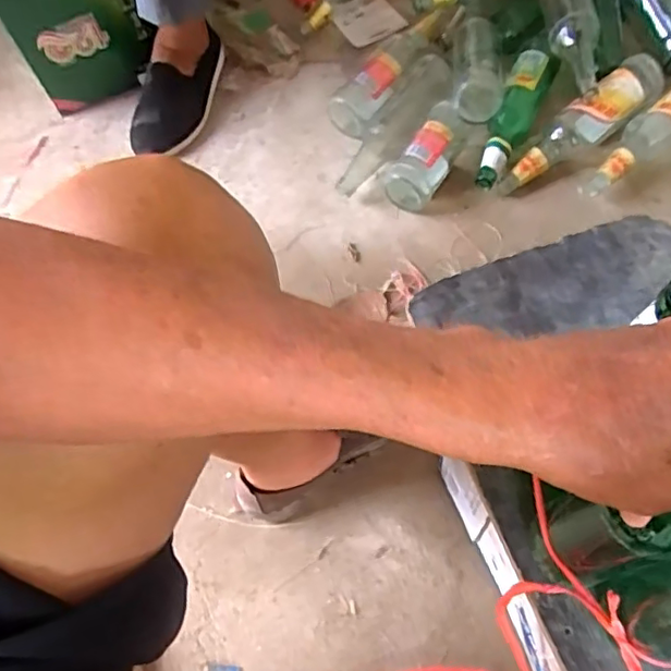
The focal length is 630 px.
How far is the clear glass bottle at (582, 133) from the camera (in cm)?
89.9
